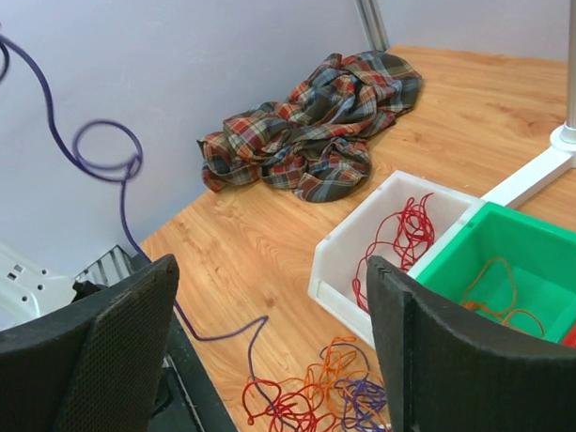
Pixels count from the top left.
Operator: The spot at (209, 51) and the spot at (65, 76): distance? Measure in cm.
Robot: 25.1
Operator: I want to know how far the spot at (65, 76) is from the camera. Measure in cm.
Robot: 65.3
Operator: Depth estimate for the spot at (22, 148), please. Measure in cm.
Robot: 66.2
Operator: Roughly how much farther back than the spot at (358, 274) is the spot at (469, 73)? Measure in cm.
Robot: 20.9
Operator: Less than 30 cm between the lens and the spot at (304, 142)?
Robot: no
